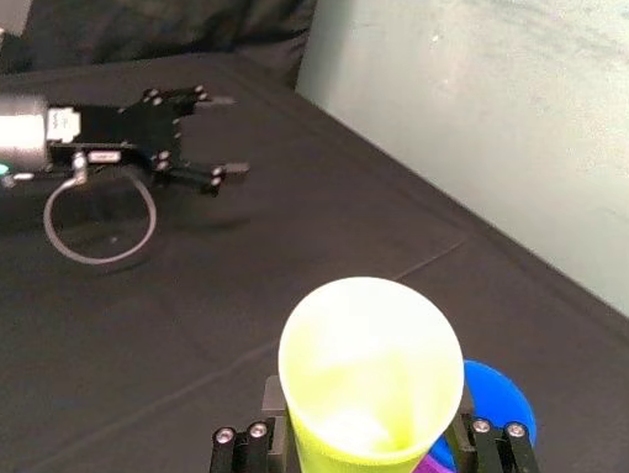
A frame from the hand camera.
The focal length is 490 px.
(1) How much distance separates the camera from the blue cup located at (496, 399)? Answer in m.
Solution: 0.267 m.
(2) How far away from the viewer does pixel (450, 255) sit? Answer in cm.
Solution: 49.2 cm.
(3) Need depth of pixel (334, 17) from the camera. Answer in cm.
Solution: 105.9 cm.
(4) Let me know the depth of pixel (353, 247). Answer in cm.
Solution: 48.8 cm.
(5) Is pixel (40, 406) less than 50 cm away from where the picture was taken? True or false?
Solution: True.
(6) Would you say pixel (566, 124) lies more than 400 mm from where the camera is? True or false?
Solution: True.
